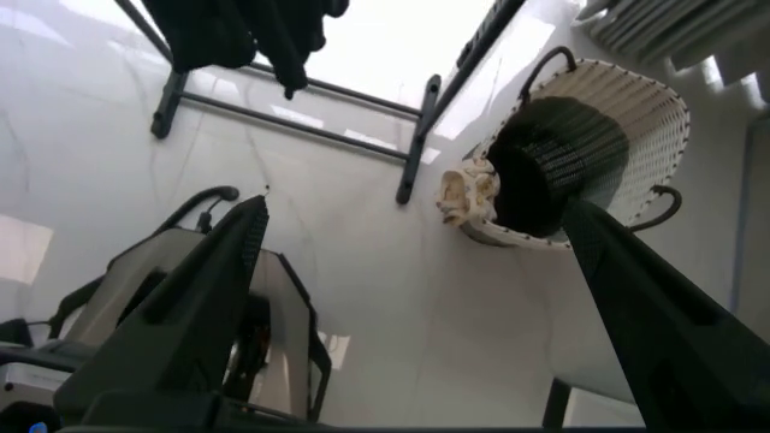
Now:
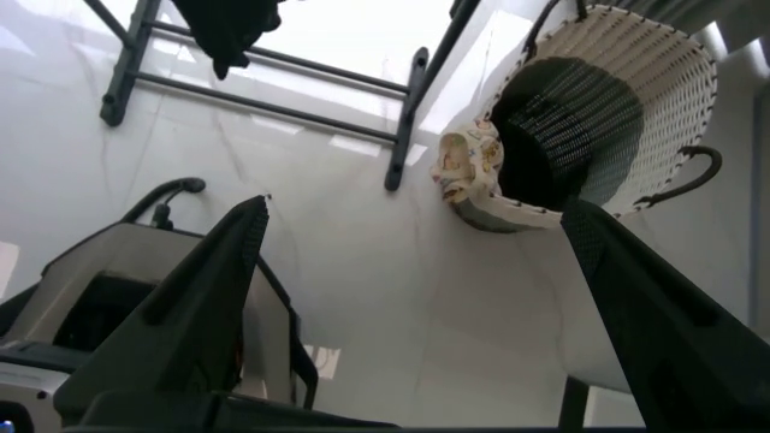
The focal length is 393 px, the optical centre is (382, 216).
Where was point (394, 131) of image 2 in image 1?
[406, 151]
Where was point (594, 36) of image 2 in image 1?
[585, 82]
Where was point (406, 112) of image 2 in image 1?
[418, 134]
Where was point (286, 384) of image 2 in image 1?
[304, 370]
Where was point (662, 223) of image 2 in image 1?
[651, 242]
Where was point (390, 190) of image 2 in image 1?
[401, 203]
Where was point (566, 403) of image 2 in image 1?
[549, 404]
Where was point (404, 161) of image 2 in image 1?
[415, 178]
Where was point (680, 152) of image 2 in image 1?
[651, 190]
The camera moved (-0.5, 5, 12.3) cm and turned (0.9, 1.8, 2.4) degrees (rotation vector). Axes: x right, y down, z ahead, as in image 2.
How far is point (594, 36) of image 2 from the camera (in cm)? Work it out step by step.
Same point in image 1: (585, 82)
Lens distortion: small
Without the rotation = (585, 82) rotated by (-0.9, -1.8, -2.4) degrees = (563, 83)
Shift in y = 83 - 36 = 47 px
Pixels from centre = 83 - 216 = -133 px
Depth = (focal length * move down - pixels from centre * move ahead) / shift = (393 * 5 - (-133) * 12.3) / 47 = (1965 - (-1635.9)) / 47 = 3600.9 / 47 = 76.6 cm
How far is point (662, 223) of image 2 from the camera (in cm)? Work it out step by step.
Same point in image 1: (651, 242)
Lens distortion: small
Without the rotation = (651, 242) rotated by (-0.9, -1.8, -2.4) degrees = (634, 237)
Shift in x = 634 - 662 = -28 px
Pixels from centre = 634 - 382 = 252 px
Depth = (focal length * move right - pixels from centre * move ahead) / shift = (393 * (-0.5) - 252 * 12.3) / (-28) = (-196.5 - 3099.6) / (-28) = -3296.1 / (-28) = 117.7 cm
